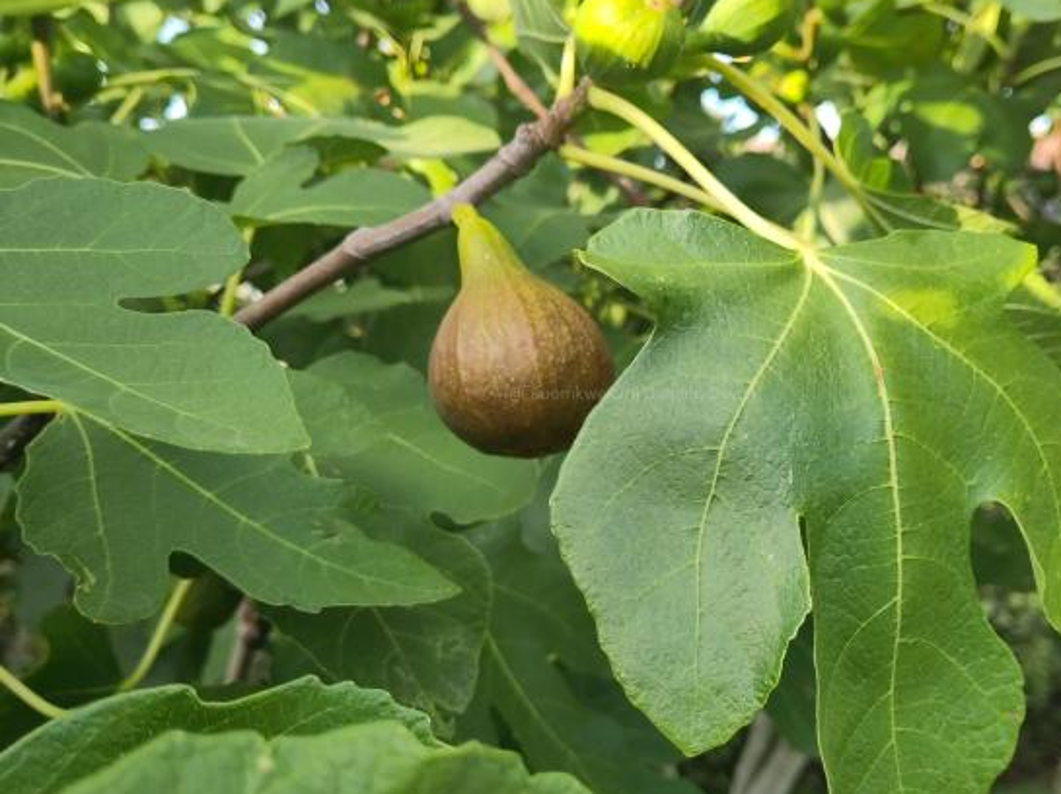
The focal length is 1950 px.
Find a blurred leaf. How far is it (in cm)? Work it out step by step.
Location: (201, 524)
Endpoints: (18, 489), (454, 590)
Size in pixels = √((454 − 18)² + (590 − 489)²) = 448 px
True size ≈ 10.9 cm
Distance from the camera = focal length × true size ÷ size in pixels = 1950 × 10.9 ÷ 448 = 47.4 cm
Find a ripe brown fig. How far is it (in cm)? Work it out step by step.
Location: (512, 353)
Endpoints: (466, 205), (544, 454)
Size in pixels = √((544 − 466)² + (454 − 205)²) = 261 px
True size ≈ 6.4 cm
Distance from the camera = focal length × true size ÷ size in pixels = 1950 × 6.4 ÷ 261 = 47.8 cm
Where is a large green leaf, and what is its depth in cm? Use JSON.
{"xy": [840, 473], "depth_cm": 45.6}
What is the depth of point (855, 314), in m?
0.474
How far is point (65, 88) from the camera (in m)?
0.645
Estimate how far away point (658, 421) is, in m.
0.441
